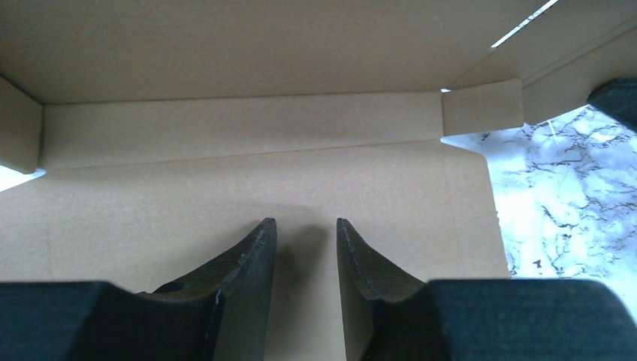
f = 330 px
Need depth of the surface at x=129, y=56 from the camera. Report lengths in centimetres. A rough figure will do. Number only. 11
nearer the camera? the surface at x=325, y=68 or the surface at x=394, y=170 surface at x=325, y=68
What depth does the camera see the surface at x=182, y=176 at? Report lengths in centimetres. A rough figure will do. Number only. 15
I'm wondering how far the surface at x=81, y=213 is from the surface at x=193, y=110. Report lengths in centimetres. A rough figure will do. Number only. 6
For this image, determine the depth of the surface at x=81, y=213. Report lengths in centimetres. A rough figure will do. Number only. 13
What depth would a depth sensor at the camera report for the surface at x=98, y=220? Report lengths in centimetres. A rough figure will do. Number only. 13
